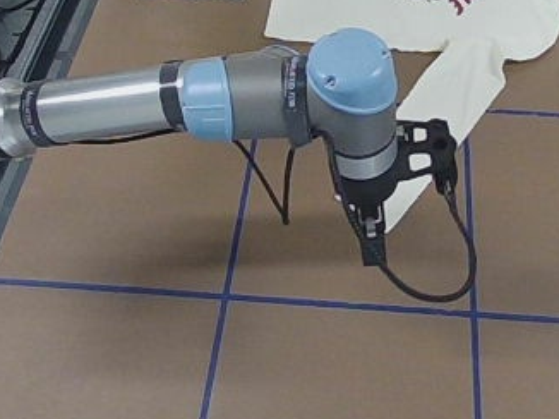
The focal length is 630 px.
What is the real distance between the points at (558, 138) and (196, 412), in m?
0.784
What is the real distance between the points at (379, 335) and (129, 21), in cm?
84.8
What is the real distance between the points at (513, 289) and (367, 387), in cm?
28.4
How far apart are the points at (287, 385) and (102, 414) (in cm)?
27.0
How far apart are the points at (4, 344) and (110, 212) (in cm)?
25.4
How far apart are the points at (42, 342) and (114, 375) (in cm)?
13.1
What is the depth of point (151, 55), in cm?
131.2
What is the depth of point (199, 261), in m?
1.060
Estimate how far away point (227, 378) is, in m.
0.952
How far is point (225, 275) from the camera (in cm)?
104.1
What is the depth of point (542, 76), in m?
1.293
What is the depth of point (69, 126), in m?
0.712
